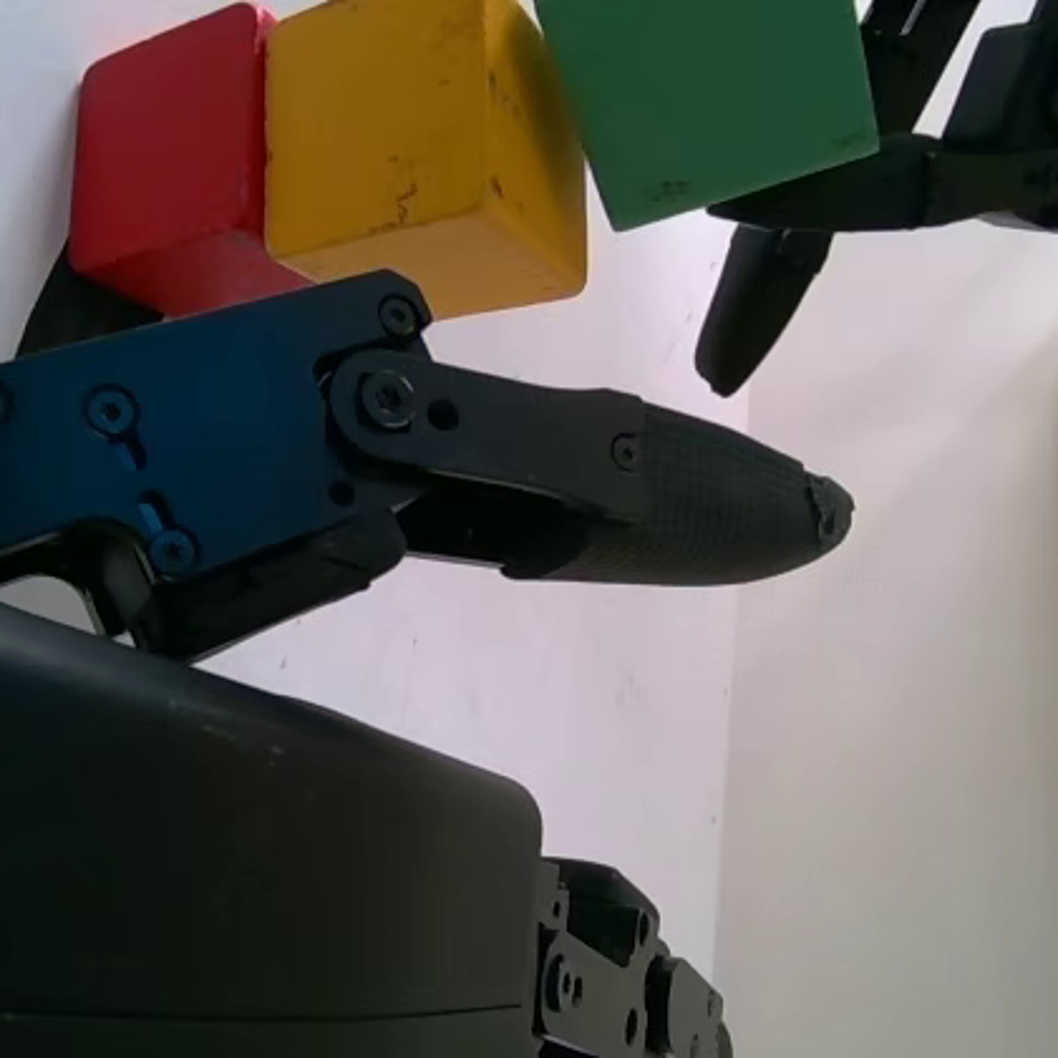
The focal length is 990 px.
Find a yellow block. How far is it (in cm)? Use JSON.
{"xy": [419, 122], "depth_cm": 17.0}
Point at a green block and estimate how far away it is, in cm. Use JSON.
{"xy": [709, 54], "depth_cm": 17.3}
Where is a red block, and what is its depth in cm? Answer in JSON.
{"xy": [167, 227], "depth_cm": 18.9}
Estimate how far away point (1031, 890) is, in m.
0.59
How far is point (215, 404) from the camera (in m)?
0.09
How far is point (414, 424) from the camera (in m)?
0.09
